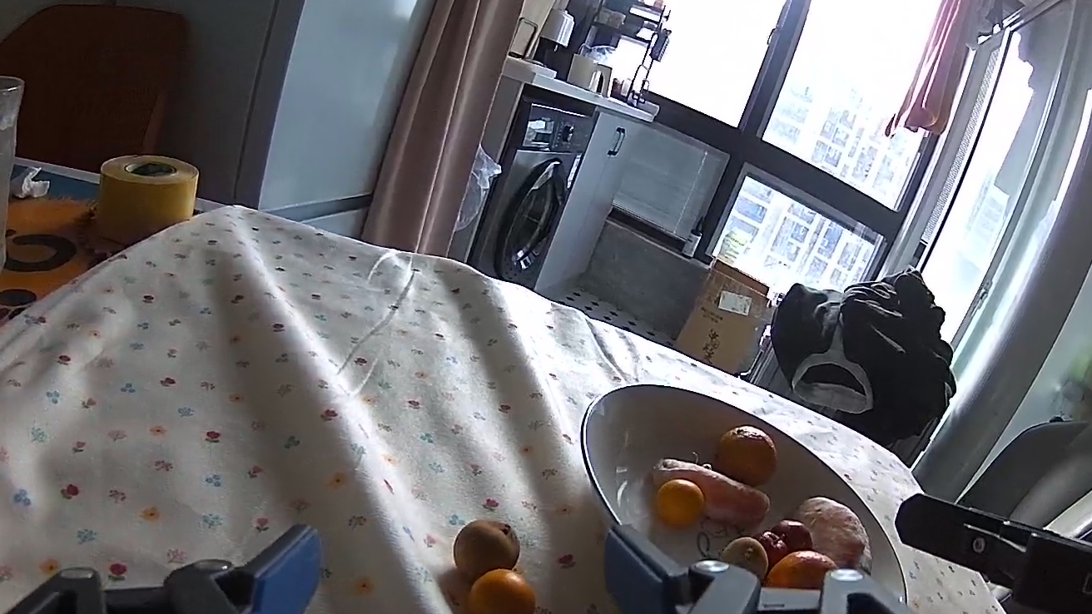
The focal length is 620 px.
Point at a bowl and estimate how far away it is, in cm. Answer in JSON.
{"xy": [596, 433], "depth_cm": 30.2}
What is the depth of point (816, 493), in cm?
33.5
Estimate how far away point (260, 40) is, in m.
0.80
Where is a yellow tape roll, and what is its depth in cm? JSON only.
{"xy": [148, 188], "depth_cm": 38.3}
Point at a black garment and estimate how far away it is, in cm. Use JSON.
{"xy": [862, 350], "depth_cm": 105.5}
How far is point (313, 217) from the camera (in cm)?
106.0
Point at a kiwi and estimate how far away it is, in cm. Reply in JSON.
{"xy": [485, 547], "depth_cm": 23.3}
